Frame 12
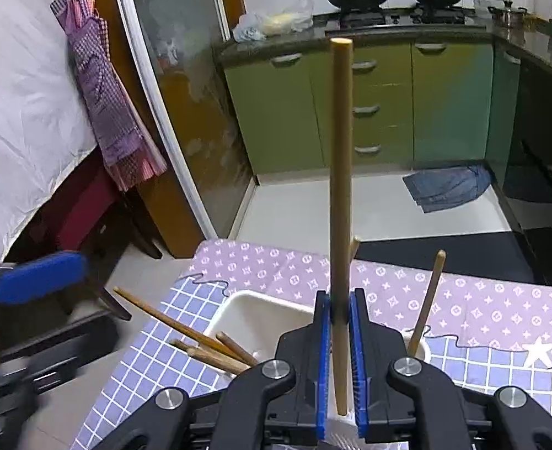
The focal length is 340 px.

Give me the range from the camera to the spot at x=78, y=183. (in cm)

118.7 cm

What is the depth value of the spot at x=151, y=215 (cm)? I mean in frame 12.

149.3 cm

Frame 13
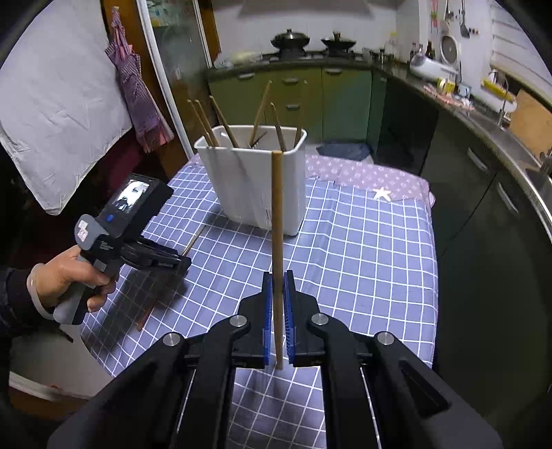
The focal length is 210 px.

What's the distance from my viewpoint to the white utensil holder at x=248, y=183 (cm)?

27.4 cm

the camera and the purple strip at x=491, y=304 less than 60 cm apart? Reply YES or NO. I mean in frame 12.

YES

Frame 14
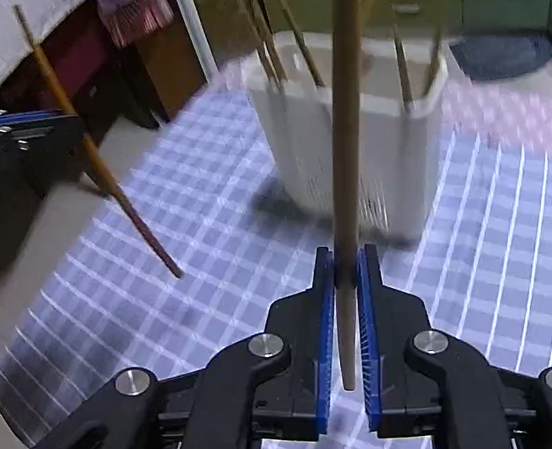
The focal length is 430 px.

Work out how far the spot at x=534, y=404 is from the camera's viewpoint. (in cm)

6.5 cm

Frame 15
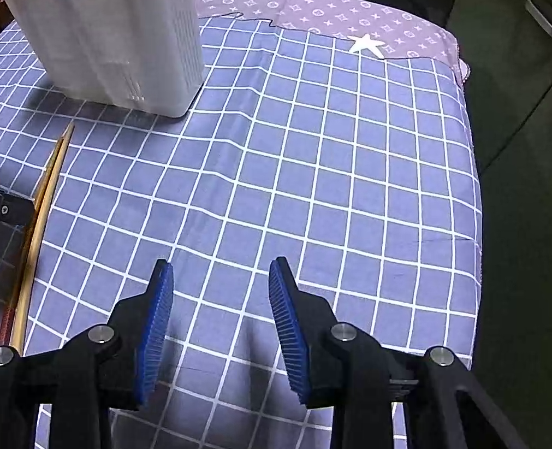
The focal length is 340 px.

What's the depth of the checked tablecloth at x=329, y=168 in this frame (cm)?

23.3 cm

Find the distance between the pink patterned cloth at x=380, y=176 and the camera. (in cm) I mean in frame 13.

40.8 cm

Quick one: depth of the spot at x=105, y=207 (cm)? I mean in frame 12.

134.6 cm

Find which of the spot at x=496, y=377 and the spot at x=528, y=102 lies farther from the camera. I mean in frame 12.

the spot at x=528, y=102

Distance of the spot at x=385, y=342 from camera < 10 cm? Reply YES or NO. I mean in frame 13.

YES

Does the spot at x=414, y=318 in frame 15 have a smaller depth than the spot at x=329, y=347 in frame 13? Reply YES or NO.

NO

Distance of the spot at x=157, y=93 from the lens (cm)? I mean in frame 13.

91.4 cm

